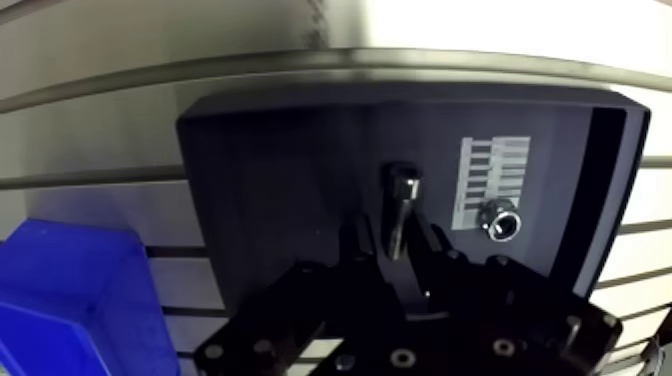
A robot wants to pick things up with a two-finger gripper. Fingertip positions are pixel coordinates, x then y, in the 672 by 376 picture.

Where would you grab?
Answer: [[464, 239], [530, 193]]

